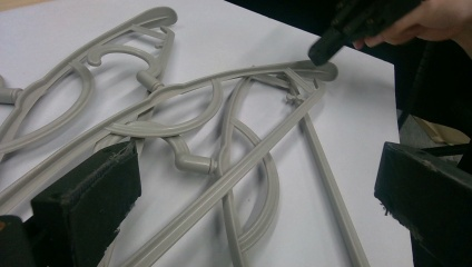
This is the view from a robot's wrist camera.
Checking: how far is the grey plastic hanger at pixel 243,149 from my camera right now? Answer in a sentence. In this image, the depth of the grey plastic hanger at pixel 243,149 is roughly 21.8 centimeters.
